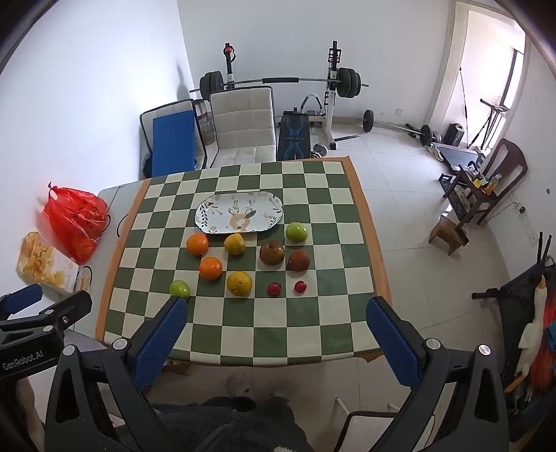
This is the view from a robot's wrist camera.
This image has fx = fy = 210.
**Depth-wise, which is further back, point (346, 111) or point (434, 256)?**
Point (346, 111).

**Camera-to-point (264, 389) range? Roughly is fine. Don't use digits.**
Three feet.

**Report the depth value at point (442, 227). Roughly is fine. Don't use digits.**
Four feet.

